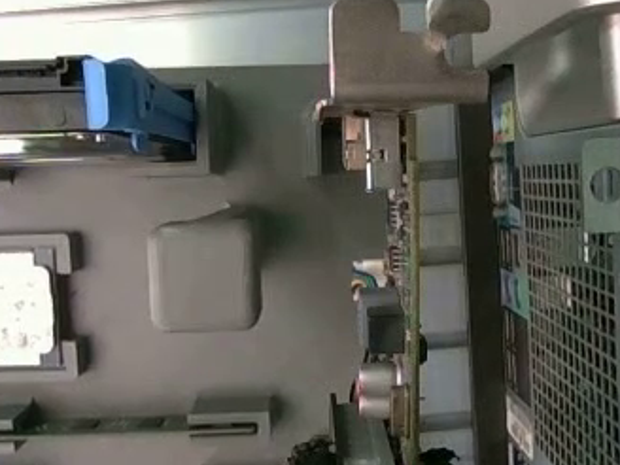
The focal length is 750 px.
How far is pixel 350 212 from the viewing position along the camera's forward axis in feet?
1.104

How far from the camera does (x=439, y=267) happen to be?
0.344m

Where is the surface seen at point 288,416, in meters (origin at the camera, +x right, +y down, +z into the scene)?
(-0.010, 0.086, 0.345)

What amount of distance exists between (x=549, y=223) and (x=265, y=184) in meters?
0.132

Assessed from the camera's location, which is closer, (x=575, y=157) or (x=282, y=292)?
(x=575, y=157)

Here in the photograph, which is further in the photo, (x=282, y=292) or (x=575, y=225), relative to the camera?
(x=282, y=292)

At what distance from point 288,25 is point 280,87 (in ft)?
0.096

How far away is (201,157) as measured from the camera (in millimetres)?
295

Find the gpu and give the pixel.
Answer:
[397, 303]

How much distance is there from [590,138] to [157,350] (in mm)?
216

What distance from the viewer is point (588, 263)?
8.59 inches

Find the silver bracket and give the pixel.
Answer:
(394,76)

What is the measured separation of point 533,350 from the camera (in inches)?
11.18

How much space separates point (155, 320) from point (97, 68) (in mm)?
68

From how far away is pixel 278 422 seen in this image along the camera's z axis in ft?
1.132

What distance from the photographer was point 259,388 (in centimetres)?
34.4

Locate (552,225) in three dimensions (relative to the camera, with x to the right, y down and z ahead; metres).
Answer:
(0.083, -0.002, 0.251)

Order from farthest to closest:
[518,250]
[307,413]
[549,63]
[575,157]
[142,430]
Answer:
[307,413], [142,430], [518,250], [549,63], [575,157]

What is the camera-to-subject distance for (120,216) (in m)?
0.337
